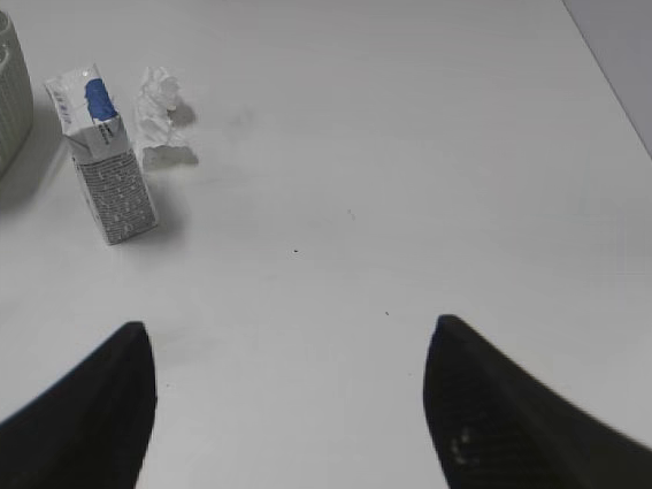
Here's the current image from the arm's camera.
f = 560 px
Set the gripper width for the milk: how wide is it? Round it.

0.04m

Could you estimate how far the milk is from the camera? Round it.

0.35m

